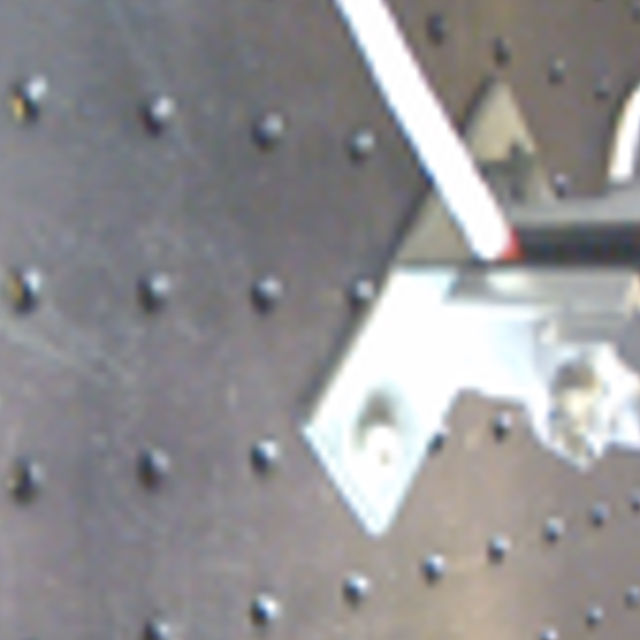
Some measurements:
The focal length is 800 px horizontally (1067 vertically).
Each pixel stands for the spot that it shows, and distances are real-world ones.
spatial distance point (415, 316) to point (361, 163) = 0.028 metres.
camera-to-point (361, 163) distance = 0.171 metres.
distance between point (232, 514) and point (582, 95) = 0.141 metres.
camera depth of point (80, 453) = 0.133 metres.
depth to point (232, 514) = 0.152 metres.
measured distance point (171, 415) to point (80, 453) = 0.018 metres.
